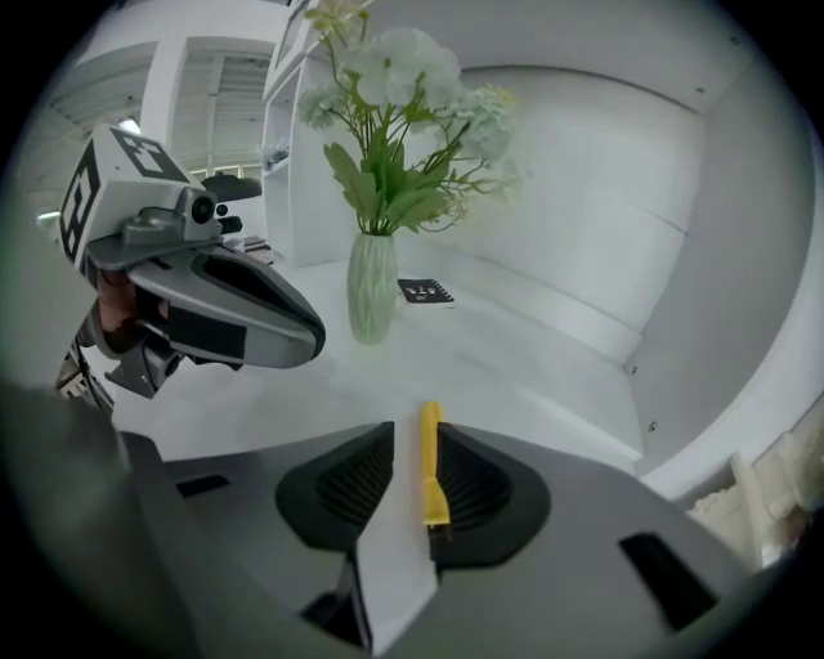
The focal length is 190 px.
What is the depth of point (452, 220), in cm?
38.7
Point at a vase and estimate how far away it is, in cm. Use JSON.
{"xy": [374, 264], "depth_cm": 17.2}
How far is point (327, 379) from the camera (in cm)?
18.2
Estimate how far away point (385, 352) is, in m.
0.227
